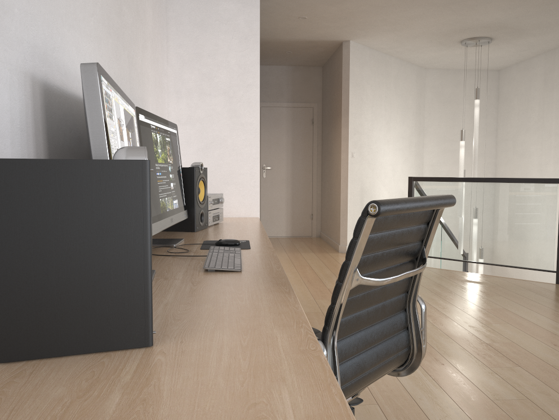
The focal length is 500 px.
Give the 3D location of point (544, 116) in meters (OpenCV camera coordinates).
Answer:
(3.67, -1.30, 6.93)

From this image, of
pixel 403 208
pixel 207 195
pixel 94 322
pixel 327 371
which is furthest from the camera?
pixel 207 195

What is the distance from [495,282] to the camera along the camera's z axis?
4.82 m

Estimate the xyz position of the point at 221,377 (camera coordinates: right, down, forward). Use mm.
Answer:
(-88, 251, 750)

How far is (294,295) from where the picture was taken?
4.09 feet

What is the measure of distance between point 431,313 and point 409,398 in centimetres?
150

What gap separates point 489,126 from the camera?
8.16 m

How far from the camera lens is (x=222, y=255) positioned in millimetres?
1765

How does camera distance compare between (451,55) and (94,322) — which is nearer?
(94,322)

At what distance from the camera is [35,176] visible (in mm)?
792

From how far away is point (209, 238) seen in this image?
7.53ft

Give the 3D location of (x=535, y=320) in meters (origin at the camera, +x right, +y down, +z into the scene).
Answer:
(1.83, 0.79, 3.58)

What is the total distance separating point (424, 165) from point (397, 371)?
6.91 meters

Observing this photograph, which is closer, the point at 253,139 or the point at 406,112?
the point at 253,139

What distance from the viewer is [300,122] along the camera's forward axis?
7.90 meters

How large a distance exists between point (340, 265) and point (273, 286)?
14.4 feet

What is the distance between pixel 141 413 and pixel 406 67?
24.8ft

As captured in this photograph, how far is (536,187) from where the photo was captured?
4848mm

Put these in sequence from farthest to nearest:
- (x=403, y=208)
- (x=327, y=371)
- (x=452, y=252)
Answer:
(x=452, y=252) > (x=403, y=208) > (x=327, y=371)

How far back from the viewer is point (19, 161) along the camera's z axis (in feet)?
2.57

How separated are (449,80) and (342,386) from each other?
7674 mm

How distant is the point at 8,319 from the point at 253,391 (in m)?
0.41

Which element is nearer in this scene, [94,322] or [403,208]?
[94,322]
